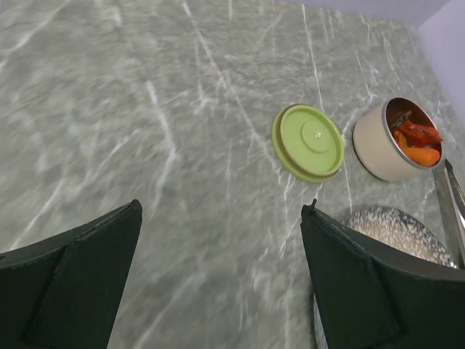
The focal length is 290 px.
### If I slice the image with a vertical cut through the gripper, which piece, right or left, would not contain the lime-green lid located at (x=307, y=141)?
left

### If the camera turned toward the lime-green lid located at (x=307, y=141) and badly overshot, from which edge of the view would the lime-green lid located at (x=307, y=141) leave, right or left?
left

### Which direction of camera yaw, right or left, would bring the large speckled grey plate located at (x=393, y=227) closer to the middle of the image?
right

